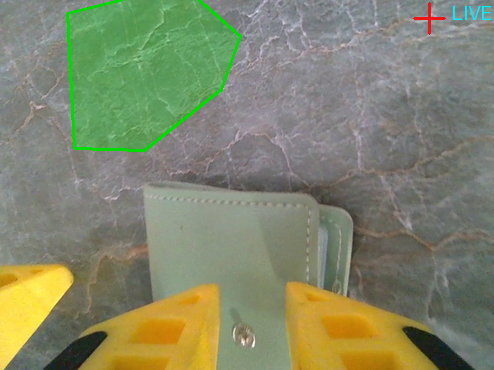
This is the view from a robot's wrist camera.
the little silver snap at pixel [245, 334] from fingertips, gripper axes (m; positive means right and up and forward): -0.002, -0.021, 0.002
